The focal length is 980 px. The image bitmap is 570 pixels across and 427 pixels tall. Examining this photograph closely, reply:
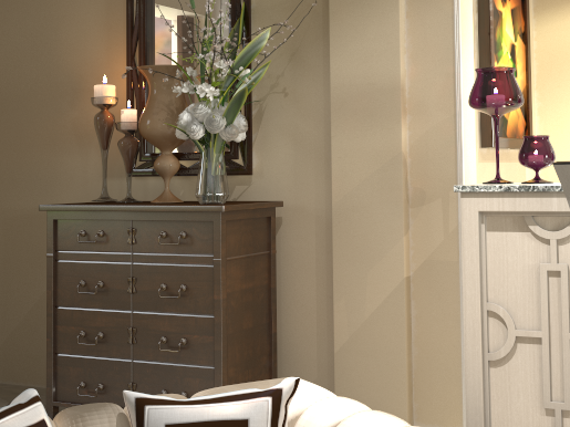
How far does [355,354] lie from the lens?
11.9ft

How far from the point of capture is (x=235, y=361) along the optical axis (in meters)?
3.54

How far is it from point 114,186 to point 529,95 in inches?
71.0

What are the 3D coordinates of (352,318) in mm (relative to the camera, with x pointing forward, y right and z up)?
(3634, 248, -379)

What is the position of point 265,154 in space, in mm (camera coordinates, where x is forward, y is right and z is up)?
(3847, -78, 233)

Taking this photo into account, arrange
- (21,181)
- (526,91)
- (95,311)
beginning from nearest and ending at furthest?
(95,311) < (526,91) < (21,181)

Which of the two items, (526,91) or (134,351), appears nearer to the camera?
(134,351)

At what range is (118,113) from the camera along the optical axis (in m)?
4.18

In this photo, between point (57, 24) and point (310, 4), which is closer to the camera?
point (310, 4)

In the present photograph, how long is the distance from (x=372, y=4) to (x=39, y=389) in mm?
2213

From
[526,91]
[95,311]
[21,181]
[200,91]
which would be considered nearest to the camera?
[200,91]

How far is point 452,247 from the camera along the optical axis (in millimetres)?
3499

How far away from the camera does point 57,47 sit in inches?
170

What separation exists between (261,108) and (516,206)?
4.17 ft

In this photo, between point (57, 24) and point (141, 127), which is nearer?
point (141, 127)

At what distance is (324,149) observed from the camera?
12.2ft

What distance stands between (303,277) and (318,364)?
33cm

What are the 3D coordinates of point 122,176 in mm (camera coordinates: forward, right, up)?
(4184, -683, 159)

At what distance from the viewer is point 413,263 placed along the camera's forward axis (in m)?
3.57

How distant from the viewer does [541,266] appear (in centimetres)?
292

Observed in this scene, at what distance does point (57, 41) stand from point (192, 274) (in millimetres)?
1445

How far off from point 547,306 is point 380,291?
79 cm

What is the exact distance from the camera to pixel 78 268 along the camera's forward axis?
375cm
